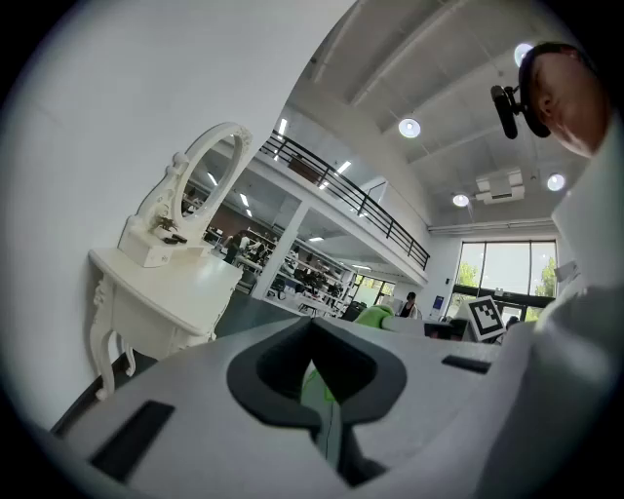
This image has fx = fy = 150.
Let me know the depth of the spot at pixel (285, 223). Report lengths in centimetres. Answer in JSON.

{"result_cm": 525.1}

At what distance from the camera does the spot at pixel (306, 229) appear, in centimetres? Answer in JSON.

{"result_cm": 518.5}

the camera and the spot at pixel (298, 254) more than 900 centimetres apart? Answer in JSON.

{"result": false}

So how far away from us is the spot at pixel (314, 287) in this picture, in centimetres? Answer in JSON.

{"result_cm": 346.8}

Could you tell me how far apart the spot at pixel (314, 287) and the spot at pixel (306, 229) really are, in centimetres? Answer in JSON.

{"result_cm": 236.6}

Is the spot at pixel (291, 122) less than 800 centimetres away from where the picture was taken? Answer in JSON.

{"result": true}

